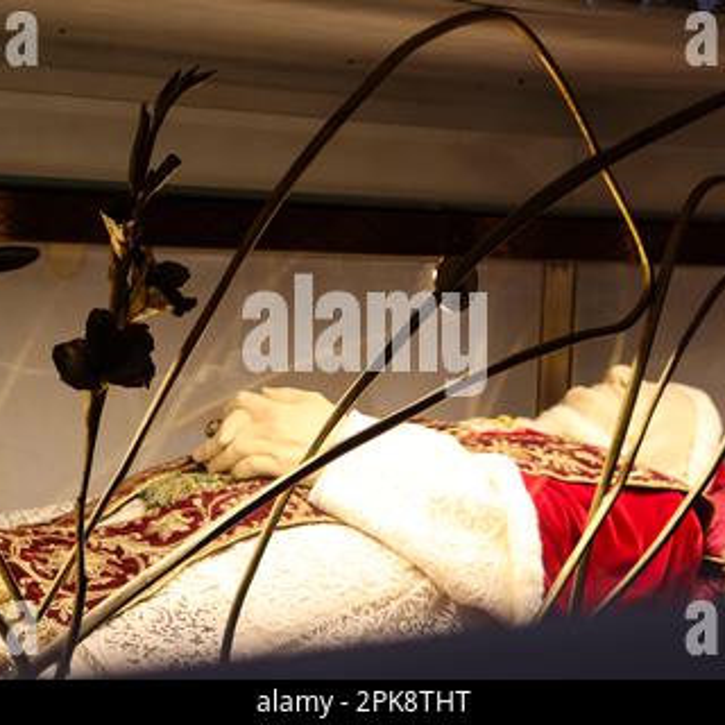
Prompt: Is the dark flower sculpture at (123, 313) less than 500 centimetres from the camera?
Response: yes

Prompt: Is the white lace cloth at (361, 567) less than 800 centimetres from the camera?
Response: yes

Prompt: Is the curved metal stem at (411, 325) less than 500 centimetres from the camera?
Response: yes

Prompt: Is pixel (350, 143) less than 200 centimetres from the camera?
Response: no

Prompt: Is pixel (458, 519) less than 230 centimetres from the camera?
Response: no

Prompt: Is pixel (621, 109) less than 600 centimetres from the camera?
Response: yes

